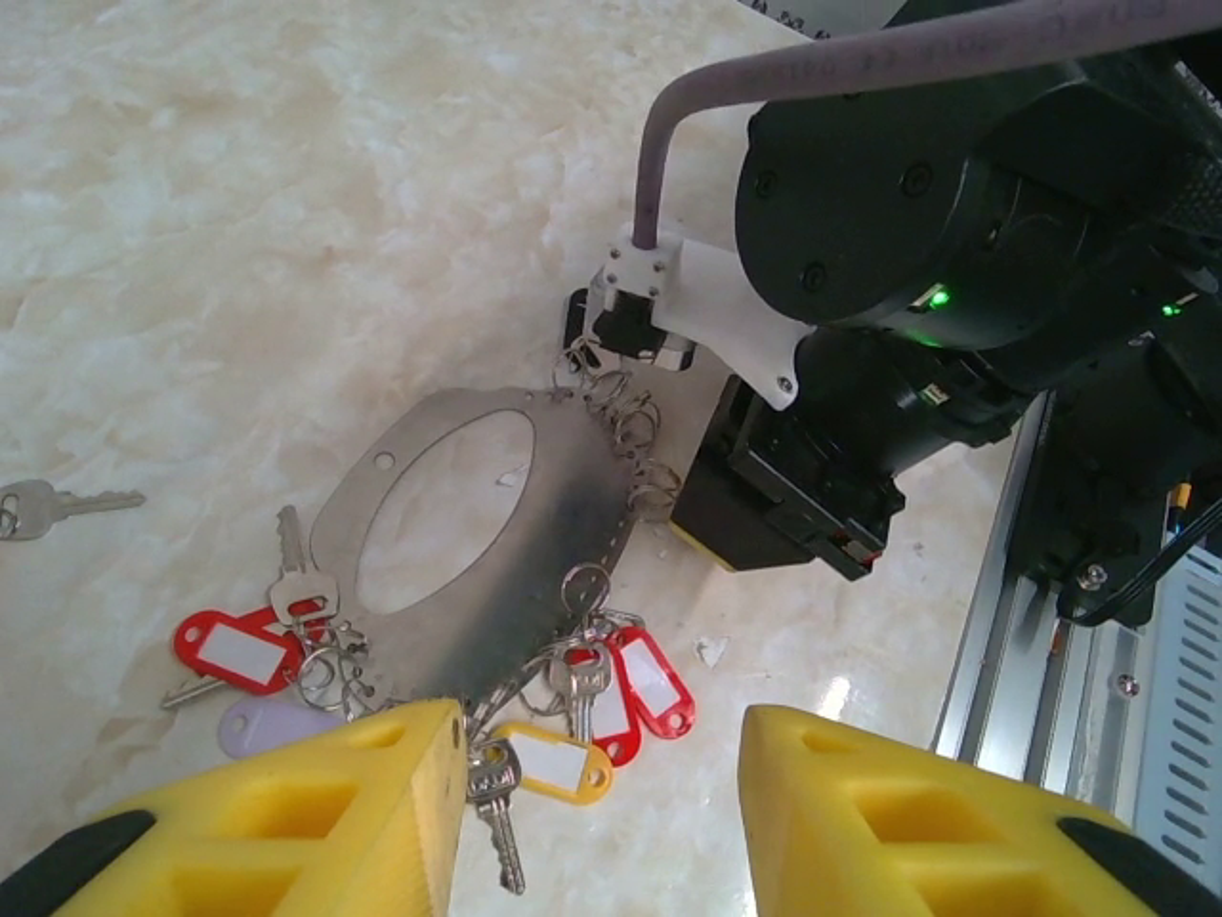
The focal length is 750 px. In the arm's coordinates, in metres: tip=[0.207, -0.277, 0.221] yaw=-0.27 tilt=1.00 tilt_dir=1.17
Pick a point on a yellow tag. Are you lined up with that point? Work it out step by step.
Yellow tag: pixel (554, 763)
Where the gripper would land if lowered vertically: (488, 848)
Offset right in the image ~ 0.023 m
Offset up in the image ~ 0.029 m
Image right, in the arm's axes = (cos(yaw), sin(yaw)) = (cos(-0.27), sin(-0.27)) = (0.964, -0.267)
Image up, in the arm's axes = (-sin(yaw), cos(yaw)) = (0.267, 0.964)
Move = offset right * image right + offset up * image up = 0.023 * (0.964, -0.267) + 0.029 * (0.267, 0.964) = (0.030, 0.022) m
New position = tip + move = (0.207, -0.277) + (0.030, 0.022) = (0.237, -0.255) m
Length of the move = sqrt(0.030**2 + 0.022**2) = 0.037 m
Lined up (within 0.02 m)? 0.037 >= 0.02, so no
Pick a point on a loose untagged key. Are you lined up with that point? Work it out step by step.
Loose untagged key: pixel (58, 507)
Where the gripper would land if lowered vertically: (488, 848)
Offset right in the image ~ -0.181 m
Offset up in the image ~ 0.118 m
Image right, in the arm's axes = (cos(yaw), sin(yaw)) = (cos(-0.27), sin(-0.27)) = (0.964, -0.267)
Image up, in the arm's axes = (-sin(yaw), cos(yaw)) = (0.267, 0.964)
Move = offset right * image right + offset up * image up = -0.181 * (0.964, -0.267) + 0.118 * (0.267, 0.964) = (-0.143, 0.162) m
New position = tip + move = (0.207, -0.277) + (-0.143, 0.162) = (0.064, -0.115) m
Length of the move = sqrt((-0.143)**2 + 0.162**2) = 0.216 m
Lined up (within 0.02 m)? 0.216 >= 0.02, so no
